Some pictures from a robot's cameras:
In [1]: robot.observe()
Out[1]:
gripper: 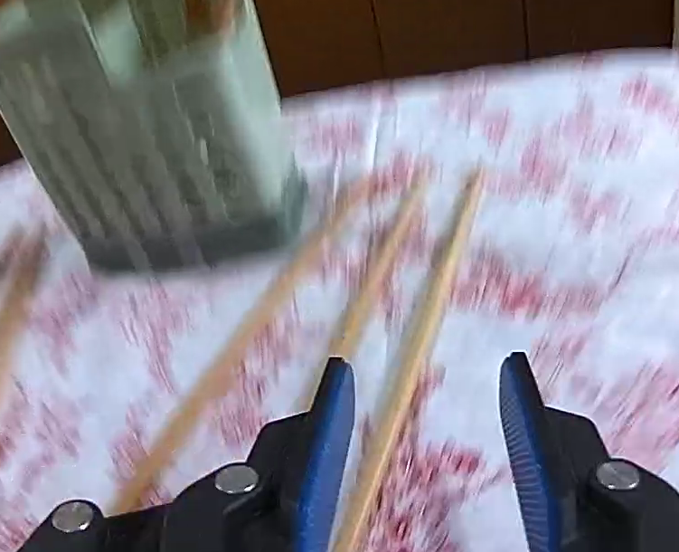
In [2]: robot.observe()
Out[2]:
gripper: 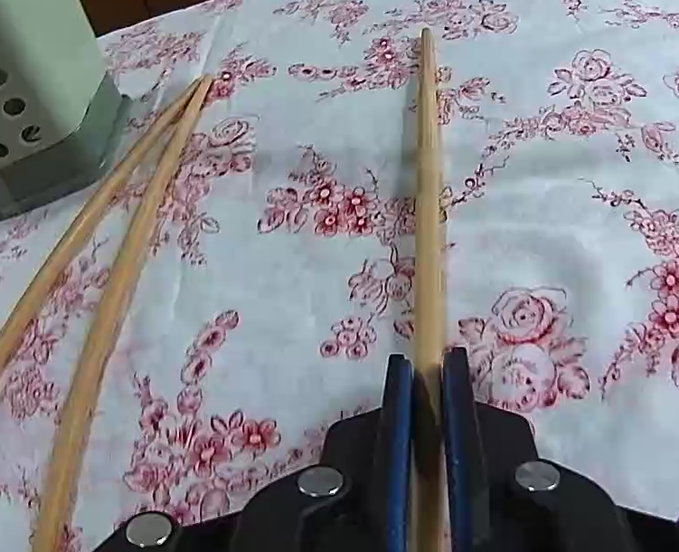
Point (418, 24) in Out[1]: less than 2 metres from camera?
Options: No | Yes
Yes
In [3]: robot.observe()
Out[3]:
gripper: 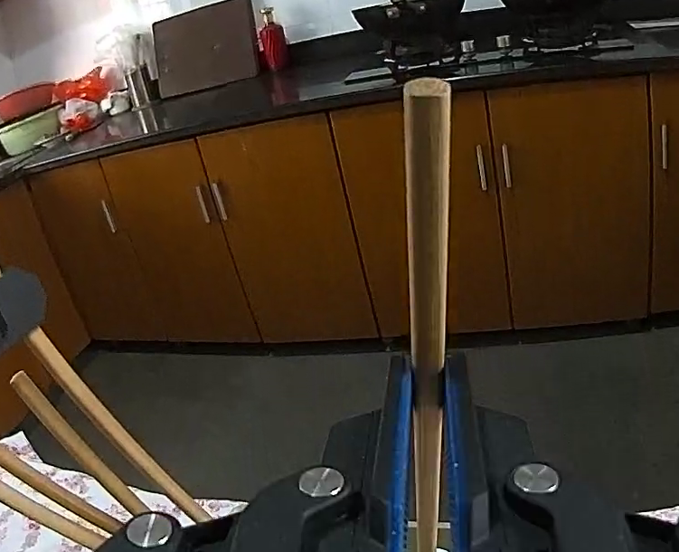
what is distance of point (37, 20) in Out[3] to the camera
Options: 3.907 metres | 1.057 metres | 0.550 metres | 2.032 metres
2.032 metres
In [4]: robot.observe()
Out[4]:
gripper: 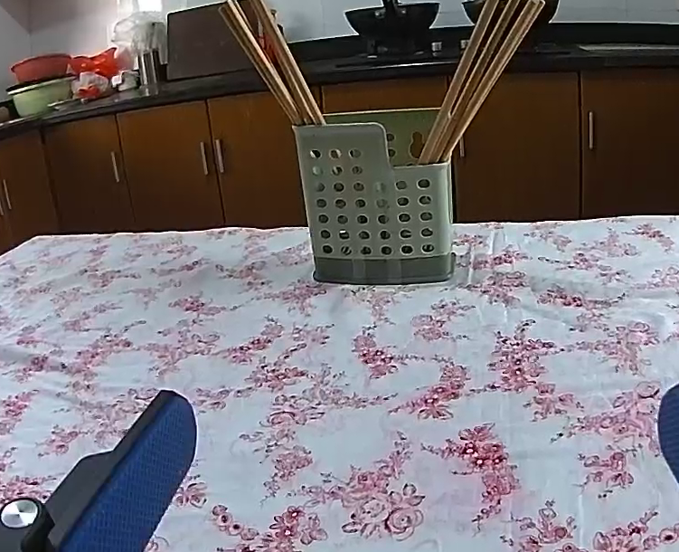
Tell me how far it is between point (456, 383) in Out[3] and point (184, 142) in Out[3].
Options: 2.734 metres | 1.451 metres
1.451 metres
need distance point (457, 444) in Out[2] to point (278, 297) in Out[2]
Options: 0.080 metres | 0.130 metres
0.080 metres
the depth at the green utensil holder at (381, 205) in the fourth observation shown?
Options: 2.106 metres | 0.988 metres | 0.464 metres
0.464 metres
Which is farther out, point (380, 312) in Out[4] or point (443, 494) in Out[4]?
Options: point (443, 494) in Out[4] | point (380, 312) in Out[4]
point (380, 312) in Out[4]
